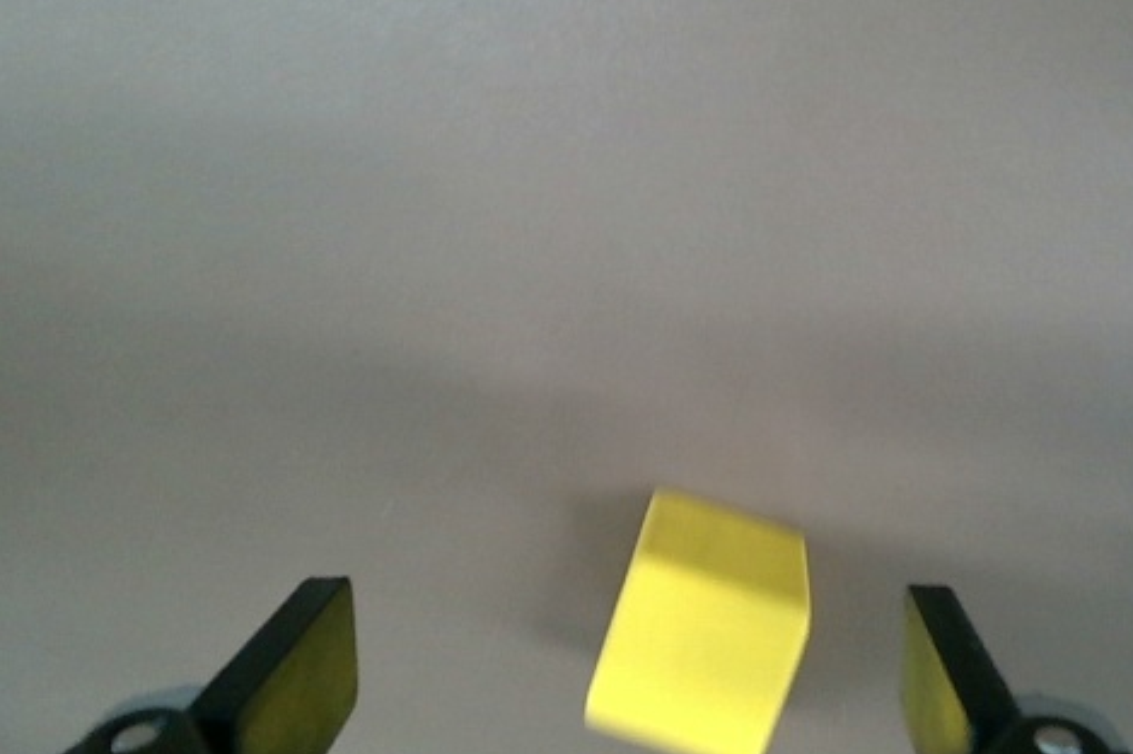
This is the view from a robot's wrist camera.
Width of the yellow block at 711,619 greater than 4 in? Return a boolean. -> False
